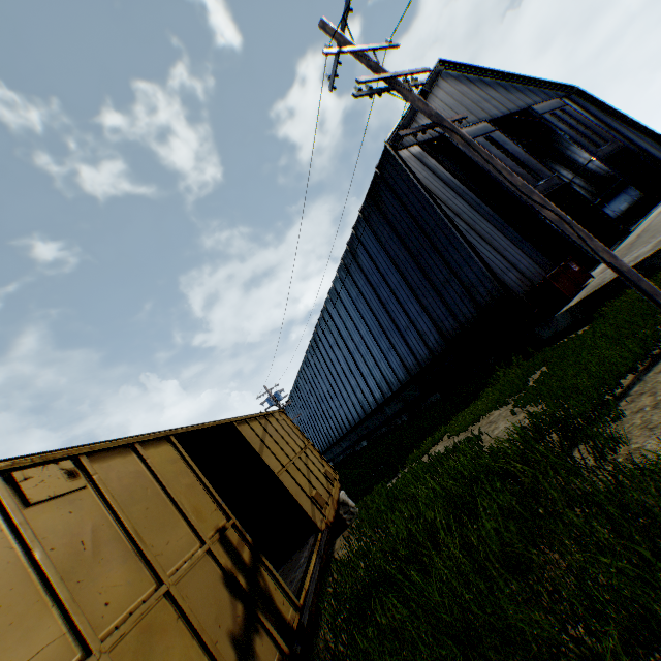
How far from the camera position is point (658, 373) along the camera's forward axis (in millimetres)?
4762

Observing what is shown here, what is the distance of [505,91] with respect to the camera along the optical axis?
2416cm

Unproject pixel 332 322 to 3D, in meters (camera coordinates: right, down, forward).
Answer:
(0.13, -0.66, 28.36)

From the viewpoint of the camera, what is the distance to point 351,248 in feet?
72.4

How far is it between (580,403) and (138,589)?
20.8ft

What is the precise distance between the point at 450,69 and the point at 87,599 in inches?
1228

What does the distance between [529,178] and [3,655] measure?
918 inches

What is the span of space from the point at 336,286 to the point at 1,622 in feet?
79.8

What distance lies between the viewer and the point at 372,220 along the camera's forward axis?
1920 cm

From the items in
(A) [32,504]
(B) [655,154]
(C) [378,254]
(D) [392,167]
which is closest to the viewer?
(A) [32,504]

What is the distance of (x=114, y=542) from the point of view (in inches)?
122

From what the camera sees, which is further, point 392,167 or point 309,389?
point 309,389

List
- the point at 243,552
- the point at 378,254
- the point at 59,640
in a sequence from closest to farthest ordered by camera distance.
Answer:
the point at 59,640
the point at 243,552
the point at 378,254

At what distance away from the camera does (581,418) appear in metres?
4.92

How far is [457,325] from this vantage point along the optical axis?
1573 cm

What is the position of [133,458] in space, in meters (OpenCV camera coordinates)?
(-2.48, 1.61, 4.16)

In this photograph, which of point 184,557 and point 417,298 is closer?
point 184,557

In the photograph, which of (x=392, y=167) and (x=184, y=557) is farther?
(x=392, y=167)

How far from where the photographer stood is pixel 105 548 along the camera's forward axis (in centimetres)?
298

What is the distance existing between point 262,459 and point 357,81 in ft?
26.8

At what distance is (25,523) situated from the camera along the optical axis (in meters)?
2.56

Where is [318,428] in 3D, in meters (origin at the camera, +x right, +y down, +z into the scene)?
(-1.46, 12.02, 40.69)

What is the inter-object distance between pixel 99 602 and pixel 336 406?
31346 millimetres
